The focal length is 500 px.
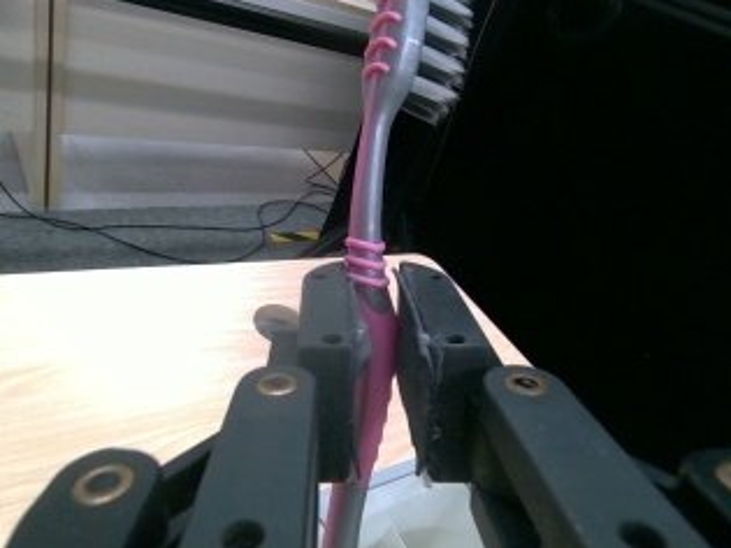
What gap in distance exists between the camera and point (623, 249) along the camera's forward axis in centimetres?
105.9

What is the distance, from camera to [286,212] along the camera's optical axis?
1.996 m

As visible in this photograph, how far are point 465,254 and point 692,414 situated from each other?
2.055 feet

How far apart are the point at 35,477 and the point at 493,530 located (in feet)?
0.943

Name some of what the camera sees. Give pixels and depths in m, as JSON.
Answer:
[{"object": "toothbrush", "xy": [372, 228], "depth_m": 0.096}]

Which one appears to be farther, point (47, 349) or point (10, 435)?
point (47, 349)

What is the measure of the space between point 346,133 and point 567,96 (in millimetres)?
908

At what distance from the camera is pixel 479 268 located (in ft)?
4.480

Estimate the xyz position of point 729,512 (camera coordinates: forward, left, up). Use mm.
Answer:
(55, -37, -25)

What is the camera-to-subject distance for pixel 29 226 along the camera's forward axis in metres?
1.325

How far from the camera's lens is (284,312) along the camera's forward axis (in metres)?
0.451

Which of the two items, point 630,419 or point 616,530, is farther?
point 630,419

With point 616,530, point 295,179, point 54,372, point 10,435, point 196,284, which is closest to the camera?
point 616,530

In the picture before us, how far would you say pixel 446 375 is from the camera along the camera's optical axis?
3.08 inches

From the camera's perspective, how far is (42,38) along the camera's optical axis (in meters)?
1.101

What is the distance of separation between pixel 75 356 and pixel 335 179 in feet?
6.542

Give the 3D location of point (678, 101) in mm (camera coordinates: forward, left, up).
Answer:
(968, -572, 318)

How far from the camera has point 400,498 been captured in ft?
0.809
